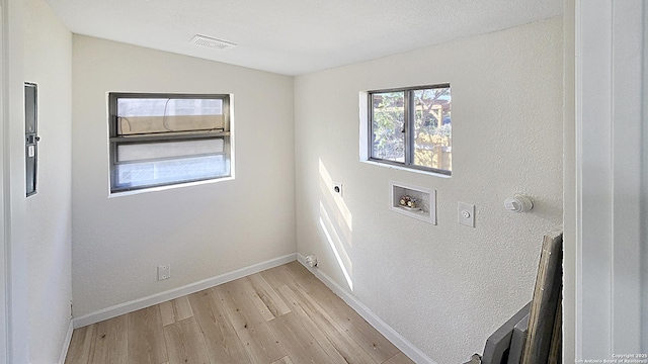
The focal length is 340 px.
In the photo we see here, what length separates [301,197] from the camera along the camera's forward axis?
374cm

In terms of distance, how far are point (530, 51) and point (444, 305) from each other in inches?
58.0

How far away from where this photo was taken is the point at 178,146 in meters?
3.19

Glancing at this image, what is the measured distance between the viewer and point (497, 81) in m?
1.70

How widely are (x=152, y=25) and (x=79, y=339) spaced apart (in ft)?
7.64

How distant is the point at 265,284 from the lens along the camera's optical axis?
3406 millimetres

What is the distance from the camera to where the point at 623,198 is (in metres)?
0.37

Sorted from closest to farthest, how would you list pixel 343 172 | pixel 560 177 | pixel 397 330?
pixel 560 177 < pixel 397 330 < pixel 343 172

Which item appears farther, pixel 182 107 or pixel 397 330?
pixel 182 107

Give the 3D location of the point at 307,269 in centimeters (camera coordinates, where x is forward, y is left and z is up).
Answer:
(368, 18, -94)

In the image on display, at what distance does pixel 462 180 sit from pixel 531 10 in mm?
874

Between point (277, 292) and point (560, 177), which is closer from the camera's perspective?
point (560, 177)

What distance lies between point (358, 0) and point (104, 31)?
1.94 m

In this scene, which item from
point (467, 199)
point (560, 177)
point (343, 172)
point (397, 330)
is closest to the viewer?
point (560, 177)

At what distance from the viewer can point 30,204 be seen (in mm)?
1647

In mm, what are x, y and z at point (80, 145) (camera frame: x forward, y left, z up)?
(2619, 1862, 283)

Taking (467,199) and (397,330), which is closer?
(467,199)

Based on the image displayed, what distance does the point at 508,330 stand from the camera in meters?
1.14

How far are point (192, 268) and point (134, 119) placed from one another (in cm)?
145

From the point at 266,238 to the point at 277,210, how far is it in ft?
1.04

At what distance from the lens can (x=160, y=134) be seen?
308cm

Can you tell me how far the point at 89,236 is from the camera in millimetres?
2715

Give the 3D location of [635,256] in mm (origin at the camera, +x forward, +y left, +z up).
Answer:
(367, -334, -80)
